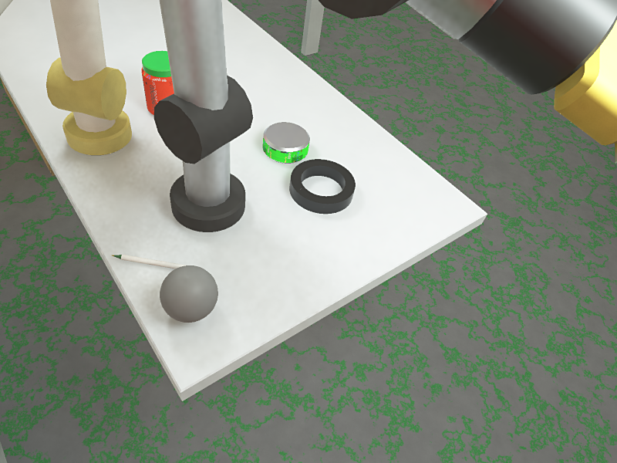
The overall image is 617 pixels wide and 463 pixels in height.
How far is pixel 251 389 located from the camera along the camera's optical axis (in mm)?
1406

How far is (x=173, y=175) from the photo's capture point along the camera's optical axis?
0.800 metres

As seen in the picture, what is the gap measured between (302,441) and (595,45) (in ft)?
4.216

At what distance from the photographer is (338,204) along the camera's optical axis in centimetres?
77.7

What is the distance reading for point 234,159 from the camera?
847 millimetres

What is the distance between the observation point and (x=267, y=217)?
0.764 meters

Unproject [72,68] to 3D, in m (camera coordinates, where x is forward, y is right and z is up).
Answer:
(0.716, -0.358, 0.247)

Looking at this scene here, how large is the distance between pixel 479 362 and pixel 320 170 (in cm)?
105.5

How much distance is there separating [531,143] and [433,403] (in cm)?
159.4

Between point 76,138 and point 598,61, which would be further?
point 76,138

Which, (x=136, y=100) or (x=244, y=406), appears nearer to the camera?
(x=136, y=100)

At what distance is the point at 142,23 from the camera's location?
112.9 centimetres

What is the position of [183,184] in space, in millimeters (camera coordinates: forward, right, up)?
(740, -195, 73)

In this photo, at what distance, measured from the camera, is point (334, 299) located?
0.675 meters

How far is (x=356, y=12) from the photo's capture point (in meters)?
0.264

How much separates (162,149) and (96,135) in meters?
0.108

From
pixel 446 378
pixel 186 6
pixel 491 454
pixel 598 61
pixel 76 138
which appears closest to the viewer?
pixel 598 61
